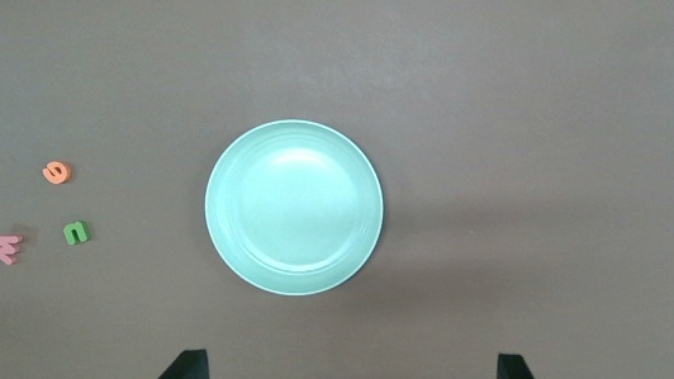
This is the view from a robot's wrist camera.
Input: Is the blue plate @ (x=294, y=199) positioned to the left or right of the gripper in this frame?
Output: left
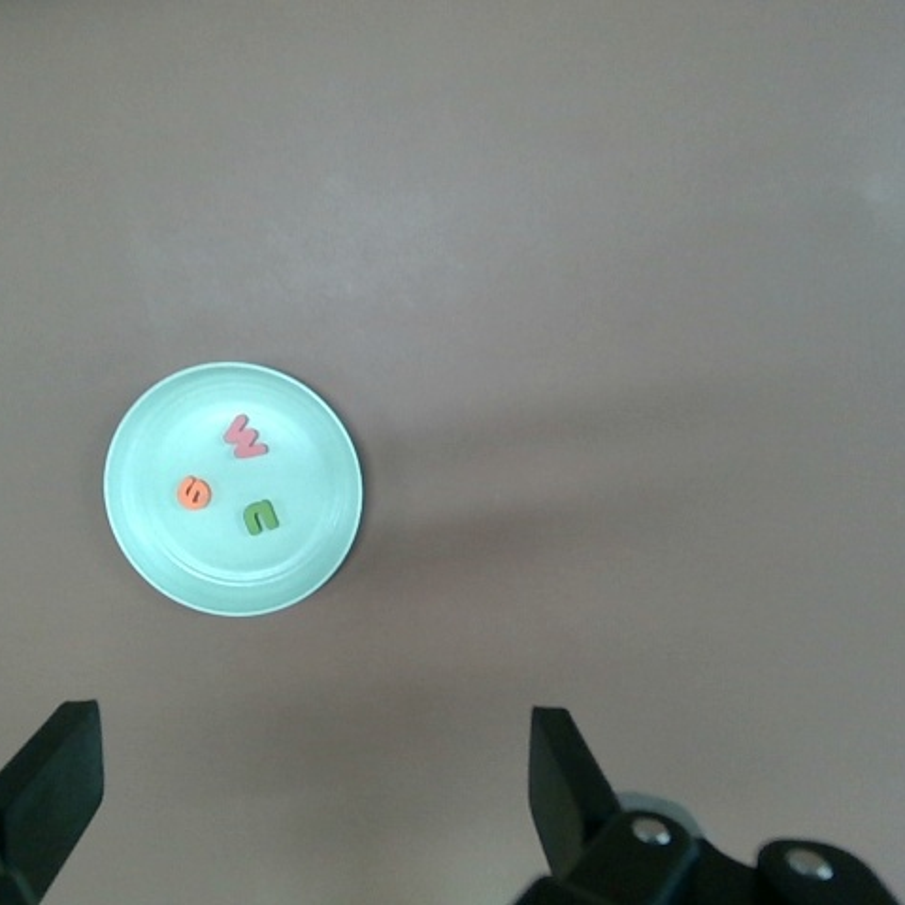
Input: Is the blue plate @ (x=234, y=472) positioned to the left or right of the gripper in this frame?
Output: left
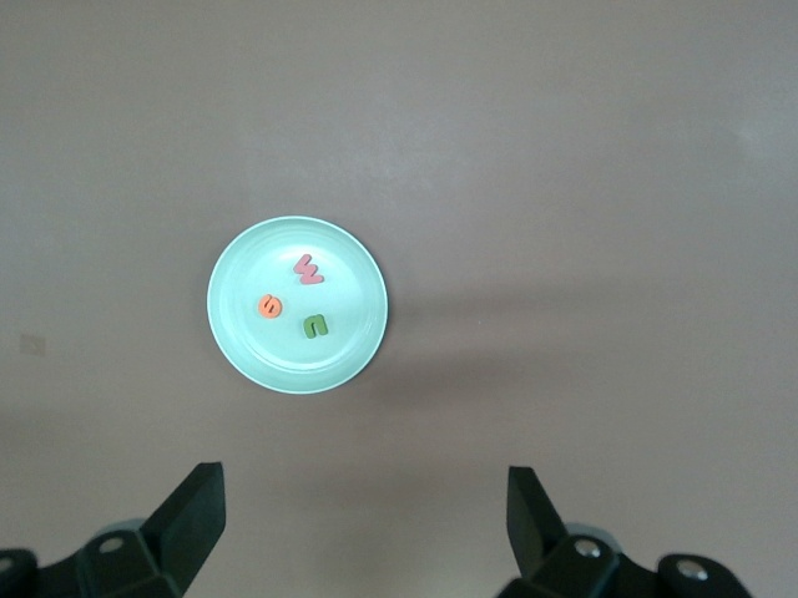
Input: Is the blue plate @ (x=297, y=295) positioned to the left or right of the gripper in this frame?
Output: left
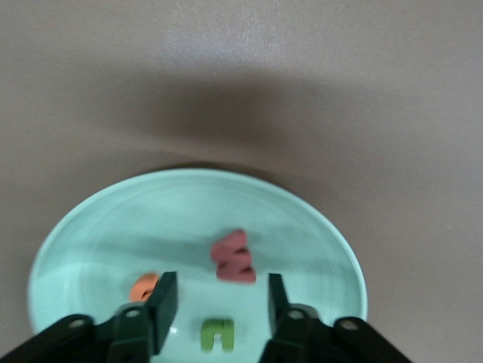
Input: Is the pale green plate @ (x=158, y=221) positioned to the left or right of the gripper in this frame?
Output: left
